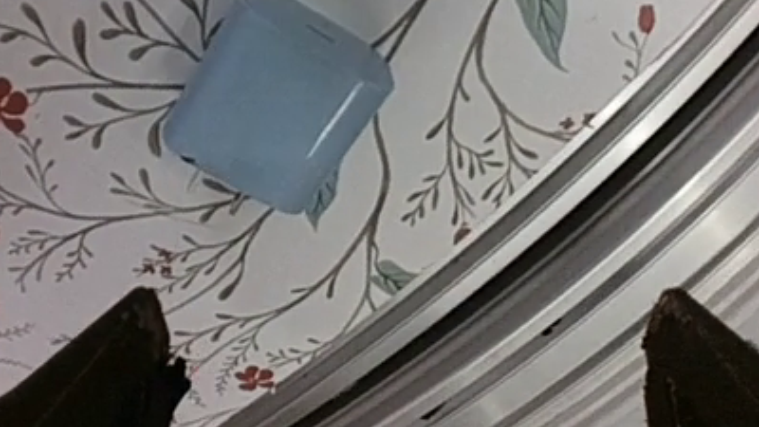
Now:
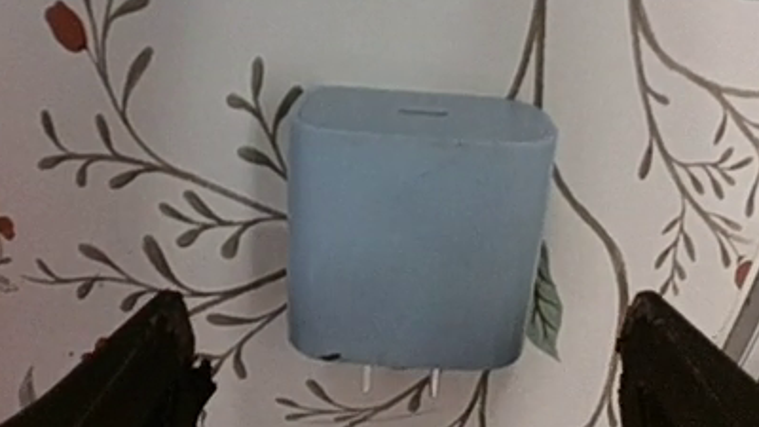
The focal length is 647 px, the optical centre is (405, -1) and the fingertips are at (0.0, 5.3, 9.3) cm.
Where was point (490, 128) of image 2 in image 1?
[356, 63]
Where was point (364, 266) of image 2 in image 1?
[239, 111]
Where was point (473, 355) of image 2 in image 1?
[273, 198]
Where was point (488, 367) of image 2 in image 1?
[276, 210]
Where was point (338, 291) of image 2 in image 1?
[210, 118]
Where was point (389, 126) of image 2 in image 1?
[297, 32]
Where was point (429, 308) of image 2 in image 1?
[265, 155]
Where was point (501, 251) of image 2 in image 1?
[323, 144]
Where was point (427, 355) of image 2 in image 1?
[245, 185]
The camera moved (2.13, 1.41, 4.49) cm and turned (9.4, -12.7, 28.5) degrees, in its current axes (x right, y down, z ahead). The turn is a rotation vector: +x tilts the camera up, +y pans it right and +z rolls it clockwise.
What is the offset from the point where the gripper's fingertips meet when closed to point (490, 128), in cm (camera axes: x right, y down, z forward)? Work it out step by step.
Same point in image 1: (356, 63)
Lens distortion: small
With the camera's turn undone = (356, 63) rotated by (-9.4, 12.7, -28.5) degrees = (561, 151)
Shift in x = 561 - 490 = 71 px
Pixels from centre = 561 - 405 = 156 px
Depth = (focal length · move right - pixels from centre · move ahead) / shift = (647 · 2.13 - 156 · 4.49) / 71 = (1378.11 - 700.44) / 71 = 677.67 / 71 = 9.5 cm
Right of the camera = (x - centre x) · depth / focal length = (490 - 405) · 9.5 / 647 = 1.2 cm
Down from the camera = (y - centre y) · depth / focal length = (128 - (-1)) · 9.5 / 647 = 1.9 cm
From the fingertips = (right, down, depth) - fingertips = (1.2, 1.9, 9.5) - (0.0, 5.3, 9.3) = (1.2, -3.4, 0.2) cm
Between the fingers? no
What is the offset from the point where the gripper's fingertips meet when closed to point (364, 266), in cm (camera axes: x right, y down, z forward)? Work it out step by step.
Same point in image 1: (239, 111)
Lens distortion: noticeable, but triangulation still works here
With the camera's turn undone = (239, 111) rotated by (-9.4, 12.7, -28.5) degrees = (477, 250)
Shift in x = 477 - 364 = 113 px
Pixels from centre = 477 - 405 = 72 px
Depth = (focal length · move right - pixels from centre · move ahead) / shift = (647 · 2.13 - 72 · 4.49) / 113 = (1378.11 - 323.28) / 113 = 1054.83 / 113 = 9.3 cm
Right of the camera ≈ -0.6 cm
Down from the camera ≈ 4.1 cm
From the fingertips = (right, down, depth) - fingertips = (-0.6, 4.1, 9.3) - (0.0, 5.3, 9.3) = (-0.6, -1.2, 0.0) cm
Between the fingers? maybe
